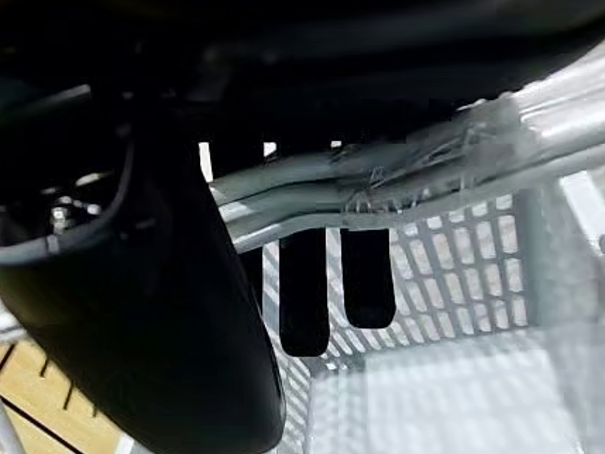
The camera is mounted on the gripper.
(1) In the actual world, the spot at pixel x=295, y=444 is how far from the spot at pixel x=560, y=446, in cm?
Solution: It's about 19.1cm.
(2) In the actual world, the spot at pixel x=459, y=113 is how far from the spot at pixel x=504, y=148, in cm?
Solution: It's about 0.9cm.
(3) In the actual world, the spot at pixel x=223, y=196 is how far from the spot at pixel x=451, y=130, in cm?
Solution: It's about 4.4cm.
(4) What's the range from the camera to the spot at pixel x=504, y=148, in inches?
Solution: The camera is 3.0in from the spot at pixel x=504, y=148.
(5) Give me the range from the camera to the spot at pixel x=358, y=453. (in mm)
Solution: About 332mm.
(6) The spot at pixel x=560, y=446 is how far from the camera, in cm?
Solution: The depth is 28.7cm.
